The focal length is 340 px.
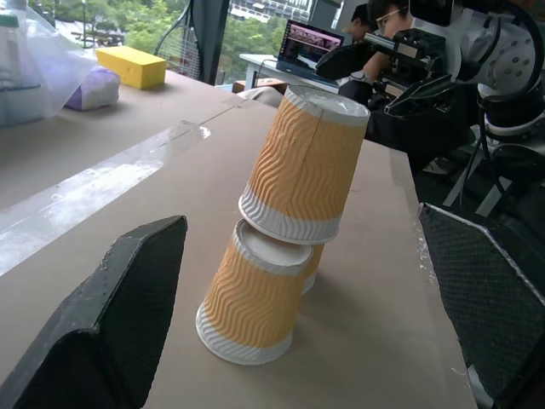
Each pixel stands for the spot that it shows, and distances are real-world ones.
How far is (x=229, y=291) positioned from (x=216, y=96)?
63.4cm

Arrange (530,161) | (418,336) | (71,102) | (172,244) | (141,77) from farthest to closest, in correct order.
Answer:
(141,77) → (71,102) → (530,161) → (418,336) → (172,244)

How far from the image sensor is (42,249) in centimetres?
26.3

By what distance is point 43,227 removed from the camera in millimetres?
282

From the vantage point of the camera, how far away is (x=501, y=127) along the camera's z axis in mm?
376

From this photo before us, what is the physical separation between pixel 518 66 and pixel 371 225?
0.229 meters

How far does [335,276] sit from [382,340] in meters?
0.076

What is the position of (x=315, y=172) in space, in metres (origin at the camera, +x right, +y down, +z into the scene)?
(0.023, -0.019, 0.185)

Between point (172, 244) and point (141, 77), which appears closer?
point (172, 244)

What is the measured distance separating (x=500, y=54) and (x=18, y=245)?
462 millimetres

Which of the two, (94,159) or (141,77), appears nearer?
(94,159)

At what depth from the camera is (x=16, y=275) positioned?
0.238m

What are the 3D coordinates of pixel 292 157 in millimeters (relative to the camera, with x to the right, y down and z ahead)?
(10, -27, 184)

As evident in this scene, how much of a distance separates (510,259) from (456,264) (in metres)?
0.018

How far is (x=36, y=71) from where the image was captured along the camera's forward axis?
389mm

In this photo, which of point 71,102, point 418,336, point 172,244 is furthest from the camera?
point 71,102

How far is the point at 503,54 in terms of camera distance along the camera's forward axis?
0.319 metres

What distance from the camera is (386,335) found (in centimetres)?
28.4

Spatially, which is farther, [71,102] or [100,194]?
[71,102]

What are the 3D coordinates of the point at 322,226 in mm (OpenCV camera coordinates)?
(29, 12, 200)

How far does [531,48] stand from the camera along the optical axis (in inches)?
12.16

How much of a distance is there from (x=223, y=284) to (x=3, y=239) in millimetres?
191

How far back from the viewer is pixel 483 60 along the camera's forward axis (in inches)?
12.63
